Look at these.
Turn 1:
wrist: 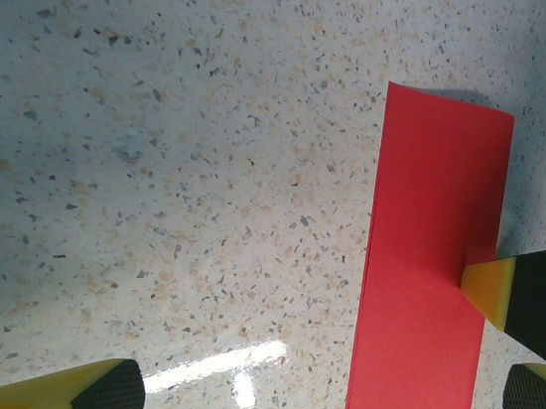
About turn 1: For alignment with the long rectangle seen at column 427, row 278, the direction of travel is right.
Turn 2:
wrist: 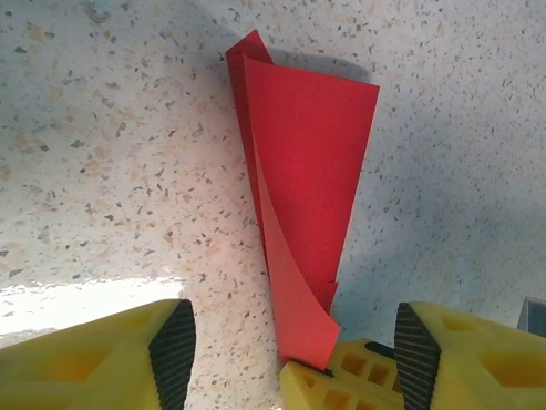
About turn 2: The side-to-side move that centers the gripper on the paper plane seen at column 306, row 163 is 0.4cm to the right.
